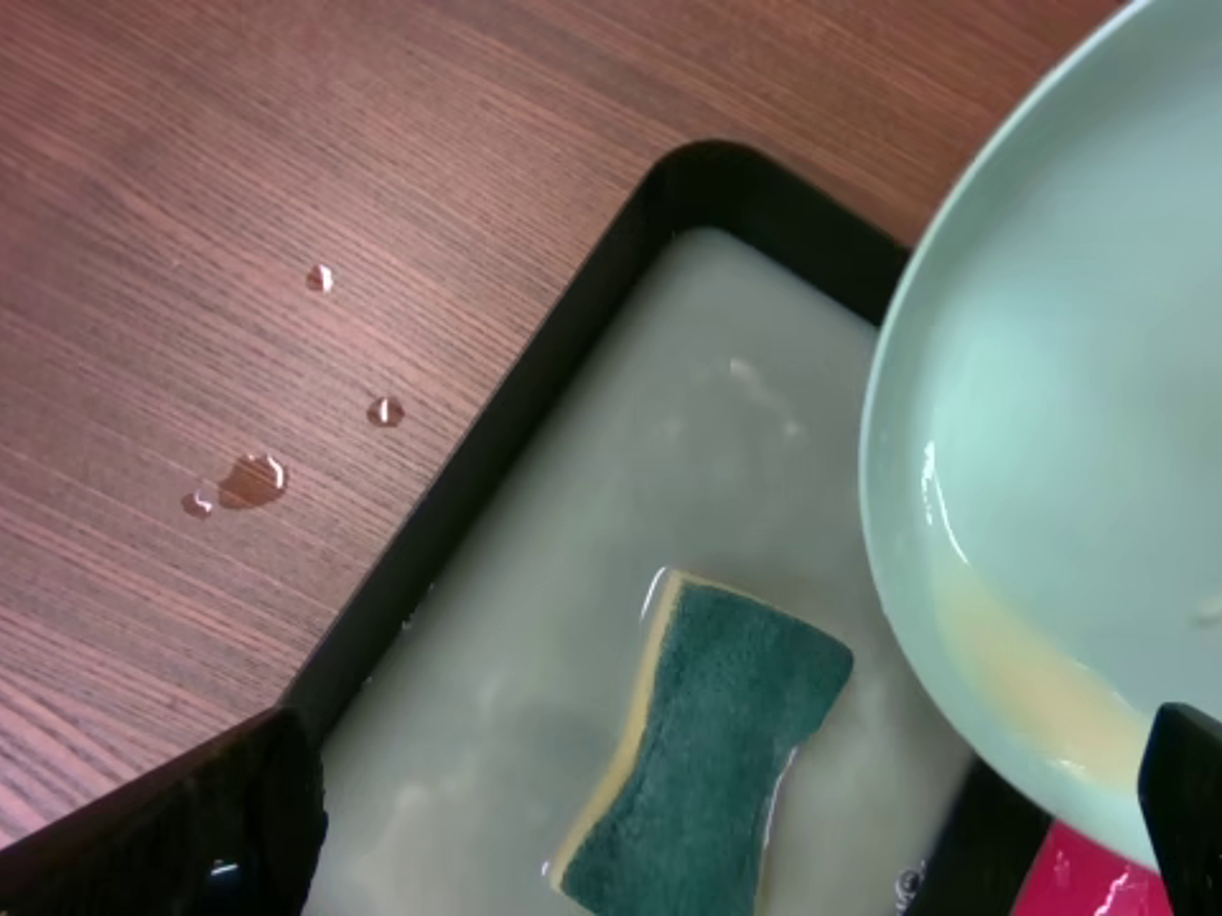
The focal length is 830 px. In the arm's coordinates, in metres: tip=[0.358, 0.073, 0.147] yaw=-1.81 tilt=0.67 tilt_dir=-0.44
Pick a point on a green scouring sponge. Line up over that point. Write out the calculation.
Green scouring sponge: at (744, 673)
Where the gripper would land: (654, 680)
Gap right in the image ~ 0.025 m
Gap up in the image ~ 0.002 m
Image right, in the arm's axes = (cos(yaw), sin(yaw)) = (cos(-1.81), sin(-1.81)) = (-0.237, -0.972)
Image up, in the arm's axes = (-sin(yaw), cos(yaw)) = (0.972, -0.237)
Move = gap right * image right + gap up * image up = 0.025 * (-0.237, -0.972) + 0.002 * (0.972, -0.237) = (-0.004, -0.025) m
Goal = tip + move = (0.358, 0.073) + (-0.004, -0.025) = (0.354, 0.048) m
Distance to move = sqrt((-0.004)**2 + (-0.025)**2) = 0.025 m
Lined up before moving (within 0.02 m)? 0.025 >= 0.02, so no
